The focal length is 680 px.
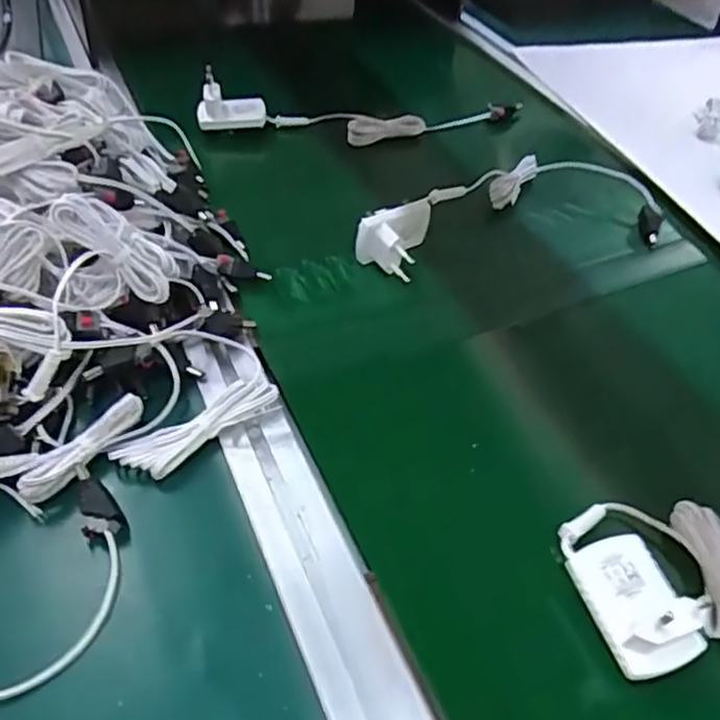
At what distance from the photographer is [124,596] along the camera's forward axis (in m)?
0.33

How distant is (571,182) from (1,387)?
0.47 meters

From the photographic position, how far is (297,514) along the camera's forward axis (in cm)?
35.9

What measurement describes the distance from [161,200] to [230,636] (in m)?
0.32

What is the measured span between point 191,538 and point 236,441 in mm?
63

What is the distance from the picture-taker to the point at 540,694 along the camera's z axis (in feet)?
1.15

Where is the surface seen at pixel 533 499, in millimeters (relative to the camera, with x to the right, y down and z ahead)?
(95, 76, 375)

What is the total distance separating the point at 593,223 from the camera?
56.6 centimetres

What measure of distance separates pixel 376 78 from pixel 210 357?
0.90 metres

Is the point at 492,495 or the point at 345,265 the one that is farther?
the point at 345,265

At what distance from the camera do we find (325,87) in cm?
112.9

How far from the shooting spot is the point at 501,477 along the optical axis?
15.14 inches

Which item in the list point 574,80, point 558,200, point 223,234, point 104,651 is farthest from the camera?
point 574,80

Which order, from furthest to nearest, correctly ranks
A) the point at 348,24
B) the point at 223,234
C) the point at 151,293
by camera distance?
the point at 348,24 > the point at 223,234 > the point at 151,293

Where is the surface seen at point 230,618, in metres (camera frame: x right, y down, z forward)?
(-0.059, 0.118, 0.313)

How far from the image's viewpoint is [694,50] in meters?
0.89

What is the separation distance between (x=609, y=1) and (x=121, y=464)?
3.081ft

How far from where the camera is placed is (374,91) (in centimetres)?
117.1

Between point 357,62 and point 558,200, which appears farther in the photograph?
point 357,62

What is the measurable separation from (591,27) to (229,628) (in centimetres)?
96.7

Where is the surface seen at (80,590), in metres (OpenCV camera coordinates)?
(-0.133, 0.110, 0.326)

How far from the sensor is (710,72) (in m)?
0.91

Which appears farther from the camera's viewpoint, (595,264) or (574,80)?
(574,80)
